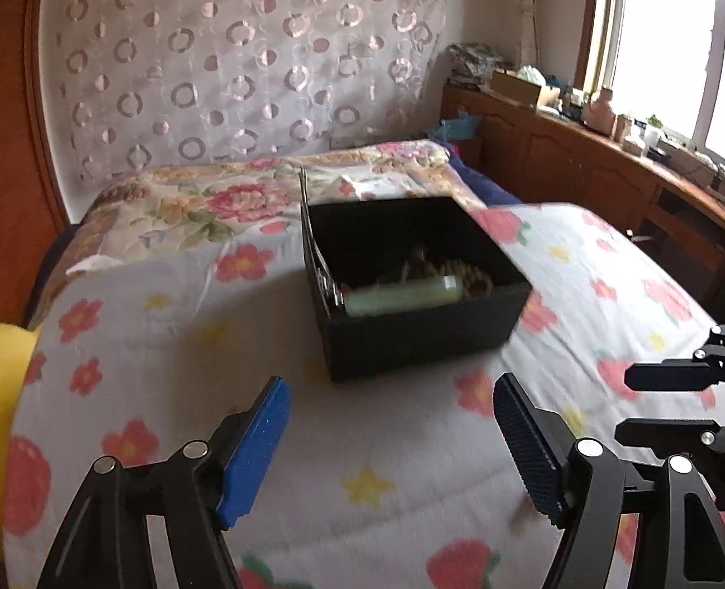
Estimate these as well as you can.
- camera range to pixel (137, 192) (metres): 0.94
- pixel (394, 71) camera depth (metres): 1.74
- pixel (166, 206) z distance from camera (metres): 0.91
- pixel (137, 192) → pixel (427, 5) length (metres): 1.87
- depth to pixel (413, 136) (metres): 2.05
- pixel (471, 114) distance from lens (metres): 1.77
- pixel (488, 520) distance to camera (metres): 0.14
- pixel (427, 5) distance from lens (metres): 1.50
